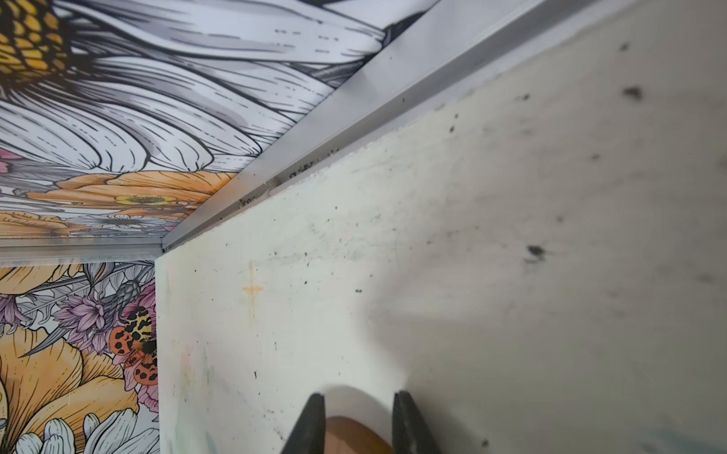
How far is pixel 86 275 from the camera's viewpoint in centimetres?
57.6

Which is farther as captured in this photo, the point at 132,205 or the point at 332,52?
the point at 132,205

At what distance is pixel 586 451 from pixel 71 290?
783mm

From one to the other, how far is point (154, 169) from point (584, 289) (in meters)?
0.289

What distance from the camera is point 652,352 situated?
0.177ft

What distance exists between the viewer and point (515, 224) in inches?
2.84

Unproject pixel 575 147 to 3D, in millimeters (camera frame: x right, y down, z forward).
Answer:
(44, -15, 64)

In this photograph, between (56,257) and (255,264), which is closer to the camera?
(255,264)

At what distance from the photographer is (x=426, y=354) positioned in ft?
0.298

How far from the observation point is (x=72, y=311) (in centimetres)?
55.5

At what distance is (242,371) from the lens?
0.211 meters

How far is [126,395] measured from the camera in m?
0.586

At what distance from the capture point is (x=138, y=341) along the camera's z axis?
24.12 inches

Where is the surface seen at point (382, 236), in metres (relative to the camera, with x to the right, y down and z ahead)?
(0.007, 0.004, 0.106)

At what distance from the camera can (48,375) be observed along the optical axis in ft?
1.710

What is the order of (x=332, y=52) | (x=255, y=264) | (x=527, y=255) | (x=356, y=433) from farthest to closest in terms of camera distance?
1. (x=255, y=264)
2. (x=332, y=52)
3. (x=356, y=433)
4. (x=527, y=255)

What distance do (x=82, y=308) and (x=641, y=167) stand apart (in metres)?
0.796

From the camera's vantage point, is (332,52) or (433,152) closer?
(433,152)

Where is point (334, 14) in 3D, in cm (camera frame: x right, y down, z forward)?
(-1.1, -7.3, 11.4)

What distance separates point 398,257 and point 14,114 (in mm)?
203

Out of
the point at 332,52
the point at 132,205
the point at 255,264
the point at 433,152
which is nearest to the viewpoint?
the point at 433,152

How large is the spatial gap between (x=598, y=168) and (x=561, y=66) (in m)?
0.022

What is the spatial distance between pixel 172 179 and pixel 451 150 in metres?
0.275
